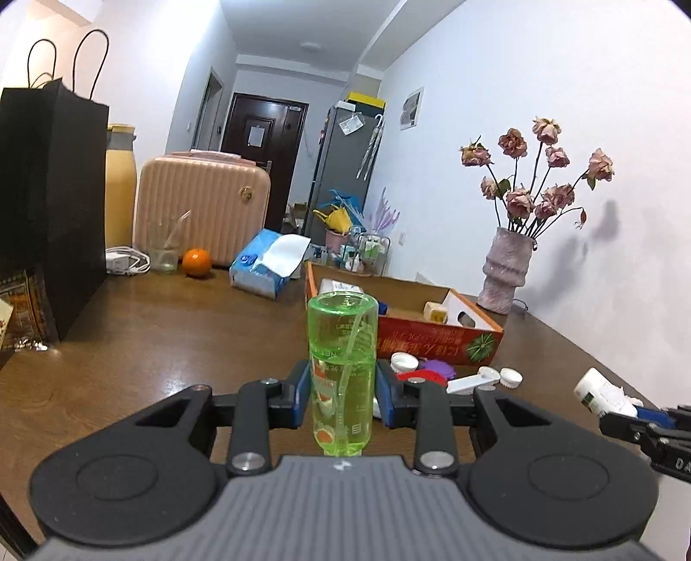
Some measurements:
depth reading for the point at (385, 200): 267 centimeters.
the green bottle at (340, 371) camera distance: 13 centimeters.
distance the point at (329, 154) to the green bottle at (340, 371): 326 centimeters.
line length the point at (530, 272) to the point at (385, 200): 182 centimeters.
the point at (393, 201) to the point at (386, 122) straight line: 104 centimeters.
